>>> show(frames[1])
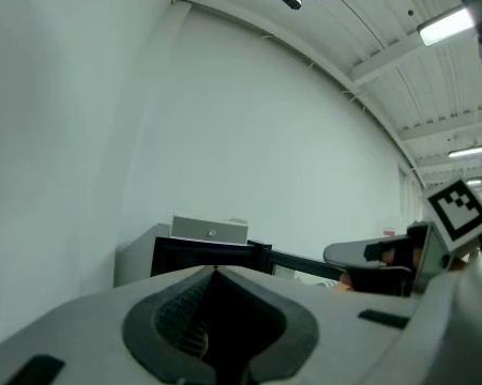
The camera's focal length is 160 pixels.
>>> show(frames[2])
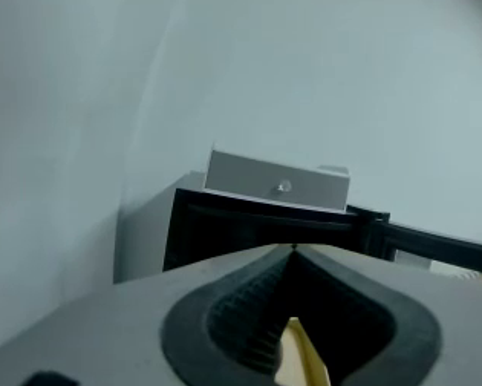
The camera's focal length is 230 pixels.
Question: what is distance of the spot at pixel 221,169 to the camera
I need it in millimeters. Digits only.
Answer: 358

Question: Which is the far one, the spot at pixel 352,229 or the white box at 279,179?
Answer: spot at pixel 352,229

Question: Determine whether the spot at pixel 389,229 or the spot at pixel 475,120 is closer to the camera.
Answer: spot at pixel 389,229

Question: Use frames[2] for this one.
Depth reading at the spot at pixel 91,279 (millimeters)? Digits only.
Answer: 652

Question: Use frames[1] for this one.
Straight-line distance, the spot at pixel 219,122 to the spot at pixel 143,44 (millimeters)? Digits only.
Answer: 718

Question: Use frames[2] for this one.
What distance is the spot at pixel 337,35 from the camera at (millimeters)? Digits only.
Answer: 649

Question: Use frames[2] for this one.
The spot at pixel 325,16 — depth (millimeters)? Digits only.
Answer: 627

